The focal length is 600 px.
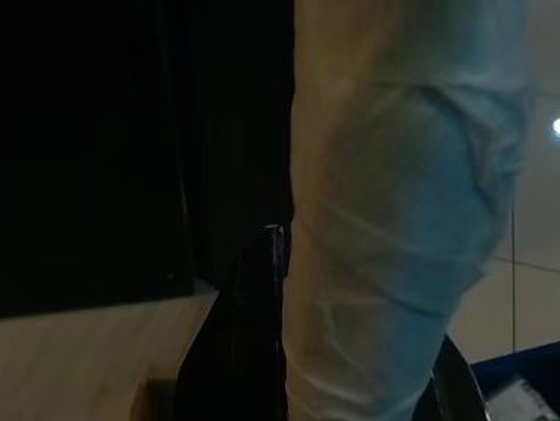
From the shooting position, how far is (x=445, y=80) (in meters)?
0.104

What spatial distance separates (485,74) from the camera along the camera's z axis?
105 millimetres

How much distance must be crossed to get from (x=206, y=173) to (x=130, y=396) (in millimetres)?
365

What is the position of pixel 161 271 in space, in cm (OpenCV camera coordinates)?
(-17.1, 8.7, 87.2)

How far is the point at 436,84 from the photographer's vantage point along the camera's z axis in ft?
0.342

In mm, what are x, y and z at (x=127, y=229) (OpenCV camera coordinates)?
(-203, 25, 803)

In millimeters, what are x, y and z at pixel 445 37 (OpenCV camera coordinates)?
(28, -29, 100)

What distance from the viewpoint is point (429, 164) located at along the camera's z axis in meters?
0.112

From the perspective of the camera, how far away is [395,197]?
116mm

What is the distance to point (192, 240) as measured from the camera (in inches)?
33.20

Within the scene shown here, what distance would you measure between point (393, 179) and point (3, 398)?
92.8 centimetres

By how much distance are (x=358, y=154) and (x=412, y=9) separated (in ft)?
0.094

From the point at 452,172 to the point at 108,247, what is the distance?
758mm

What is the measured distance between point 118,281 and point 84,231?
0.118 m

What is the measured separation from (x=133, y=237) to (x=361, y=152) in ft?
2.409

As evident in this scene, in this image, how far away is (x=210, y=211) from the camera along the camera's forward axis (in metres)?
0.809

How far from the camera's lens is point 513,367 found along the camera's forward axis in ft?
1.880

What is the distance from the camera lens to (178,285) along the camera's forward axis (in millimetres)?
902
